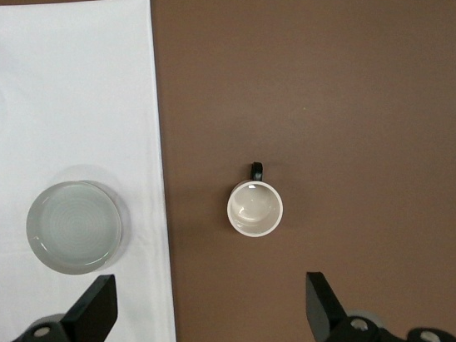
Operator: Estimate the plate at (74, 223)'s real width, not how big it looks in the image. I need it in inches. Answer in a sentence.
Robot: The estimated width of the plate at (74, 223) is 7 inches.
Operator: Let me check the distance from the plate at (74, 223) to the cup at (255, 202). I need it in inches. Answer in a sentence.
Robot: The direct distance between the plate at (74, 223) and the cup at (255, 202) works out to 14 inches.
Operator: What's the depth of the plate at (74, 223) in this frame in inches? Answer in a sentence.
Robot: The camera is separated from the plate at (74, 223) by 25 inches.
